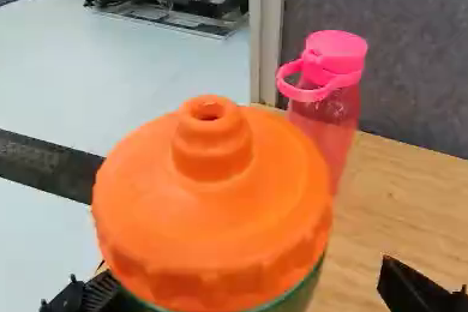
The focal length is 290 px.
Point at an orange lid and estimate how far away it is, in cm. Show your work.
Position in the image: (211, 196)
Edge pixels: (109, 266), (318, 152)
Size in pixels = sqrt((318 - 109)^2 + (266 - 152)^2) = 238 px
Physical size: about 10.5 cm
Distance from the camera = focal length * physical size / size in pixels = 290 * 10.5 / 238 = 12.8 cm
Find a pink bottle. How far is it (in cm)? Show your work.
Position in the image: (323, 108)
Edge pixels: (288, 106), (359, 114)
Size in pixels = sqrt((359 - 288)^2 + (114 - 106)^2) = 71 px
Physical size: about 6.1 cm
Distance from the camera = focal length * physical size / size in pixels = 290 * 6.1 / 71 = 24.9 cm
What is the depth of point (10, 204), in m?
1.20
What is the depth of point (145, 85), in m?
1.83
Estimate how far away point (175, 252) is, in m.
0.12
